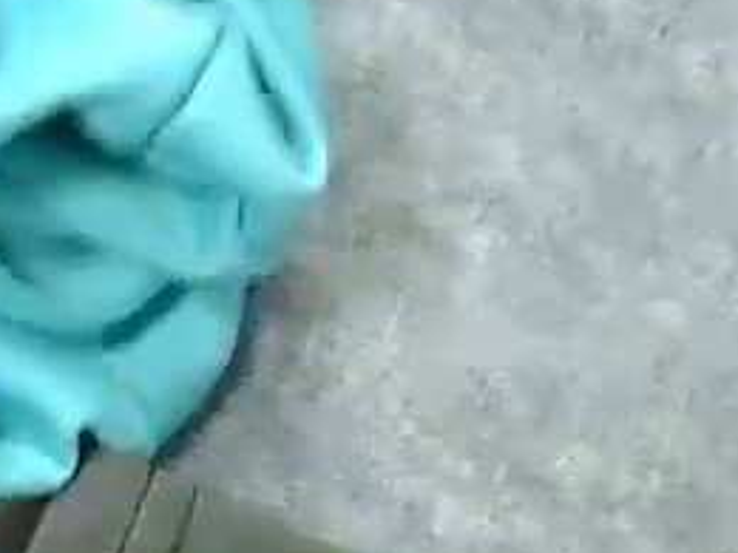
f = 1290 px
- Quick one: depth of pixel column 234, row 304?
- 18.3 cm
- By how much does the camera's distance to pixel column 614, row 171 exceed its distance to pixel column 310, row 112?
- 5.4 cm
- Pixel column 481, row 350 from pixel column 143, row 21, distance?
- 7.6 cm
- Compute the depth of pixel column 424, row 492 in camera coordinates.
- 18.8 cm
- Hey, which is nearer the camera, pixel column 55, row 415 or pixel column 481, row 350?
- pixel column 55, row 415
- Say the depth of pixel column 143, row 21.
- 15.2 cm
